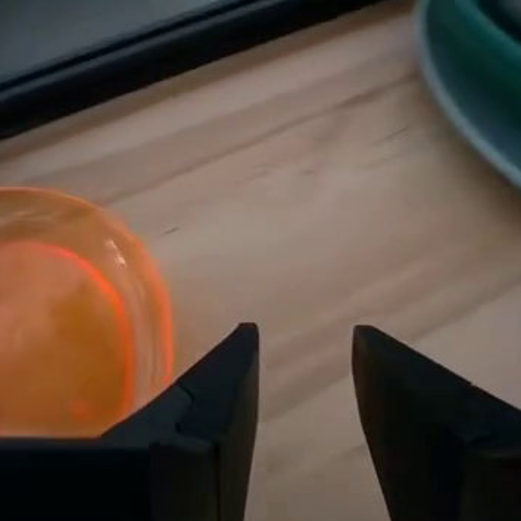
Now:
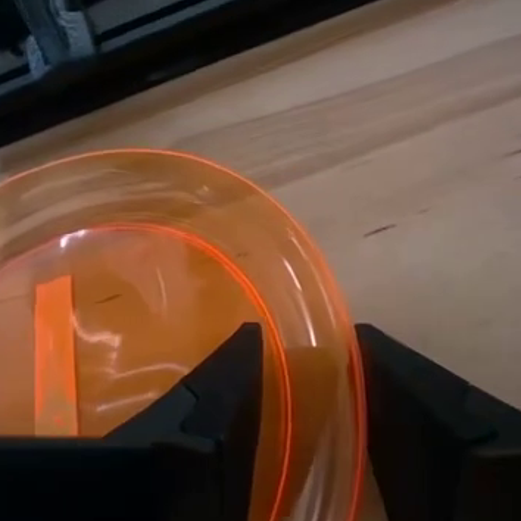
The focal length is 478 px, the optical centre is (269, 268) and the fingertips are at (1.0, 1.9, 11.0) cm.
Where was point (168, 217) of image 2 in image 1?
[32, 234]
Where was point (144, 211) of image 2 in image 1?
[11, 232]
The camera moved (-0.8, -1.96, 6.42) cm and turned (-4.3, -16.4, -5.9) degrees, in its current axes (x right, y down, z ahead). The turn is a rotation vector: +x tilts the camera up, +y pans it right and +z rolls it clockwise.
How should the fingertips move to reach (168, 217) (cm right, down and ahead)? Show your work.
In image 1: (32, 234)
Lens distortion: small
Without the rotation = (32, 234) rotated by (4.3, 16.4, 5.9) degrees = (189, 187)
Shift in y = 187 − 217 = -30 px
Pixels from centre = 187 − 268 = -81 px
Depth = (focal length × move down − pixels from centre × move ahead) ÷ shift = (478 × (-1.96) − (-81) × 6.42) ÷ (-30) = (-936.88 − (-520.02)) ÷ (-30) = -416.86 ÷ (-30) = 13.9 cm
Right of the camera = (x − centre x) × depth ÷ focal length = (168 − 269) × 13.9 ÷ 478 = -2.9 cm
Down from the camera = (y − centre y) × depth ÷ focal length = (217 − 268) × 13.9 ÷ 478 = -1.5 cm
Offset = (right, down, depth) − fingertips = (-2.9, -1.5, 13.9) − (1.0, 1.9, 11.0) = (-3.9, -3.4, 2.9) cm
Would closing now pinch that exact spot? no
